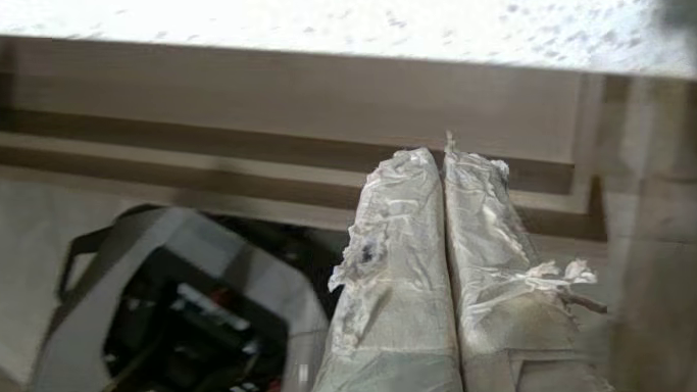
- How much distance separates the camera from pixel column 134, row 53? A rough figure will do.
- 38 in from the camera.
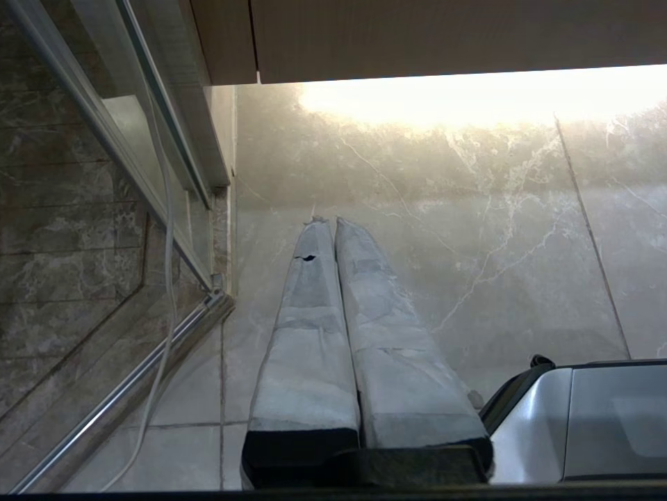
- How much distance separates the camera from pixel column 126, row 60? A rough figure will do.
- 14 in from the camera.
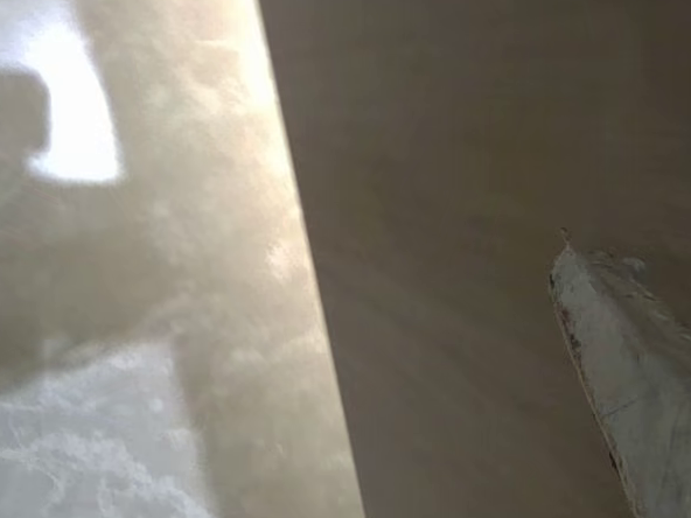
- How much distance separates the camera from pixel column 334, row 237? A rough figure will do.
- 13 in from the camera.
